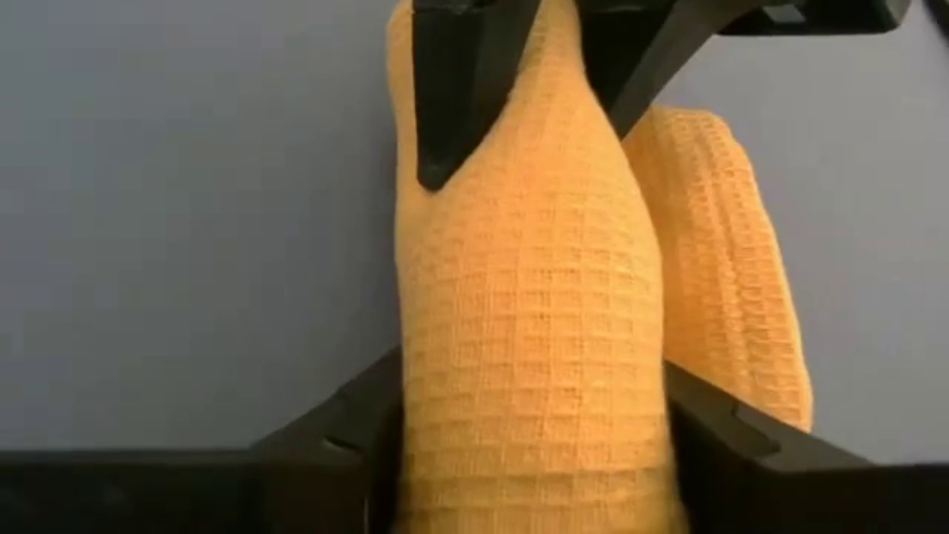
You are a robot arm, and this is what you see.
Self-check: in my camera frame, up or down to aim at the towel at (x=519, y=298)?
Up
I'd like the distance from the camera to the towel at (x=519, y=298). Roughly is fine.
~3 inches
